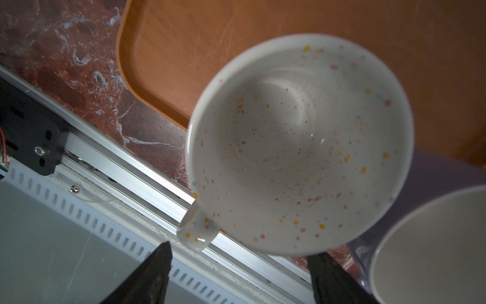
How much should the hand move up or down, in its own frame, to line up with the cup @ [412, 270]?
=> Down by 3.4 cm.
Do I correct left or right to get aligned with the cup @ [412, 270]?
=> Right.
